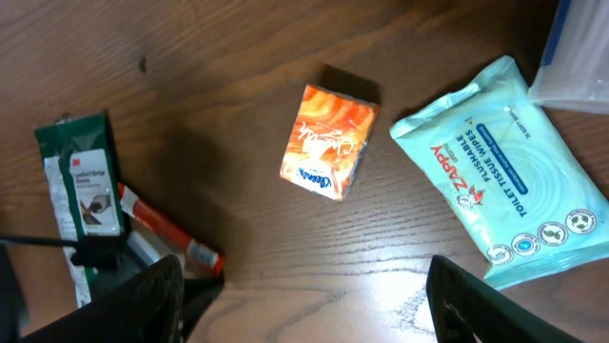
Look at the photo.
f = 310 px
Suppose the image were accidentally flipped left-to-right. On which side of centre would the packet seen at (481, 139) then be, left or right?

Left.

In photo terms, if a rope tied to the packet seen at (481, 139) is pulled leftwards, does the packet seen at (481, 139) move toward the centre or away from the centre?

Toward the centre.

